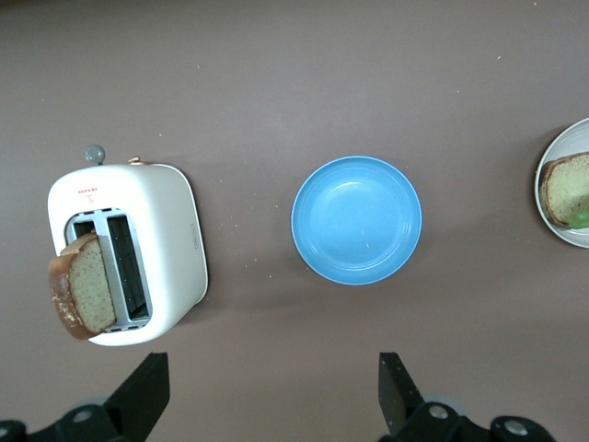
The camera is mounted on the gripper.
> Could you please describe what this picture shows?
A white toaster with a slice of bread in it sits on a grey-brown surface beside a blue plate, with a white plate holding bread at the right edge and two black gripper fingers at the bottom.
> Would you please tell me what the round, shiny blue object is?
It is an empty blue plate.
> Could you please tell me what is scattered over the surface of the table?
Small pale specks
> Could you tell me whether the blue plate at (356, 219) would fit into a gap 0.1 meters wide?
No.
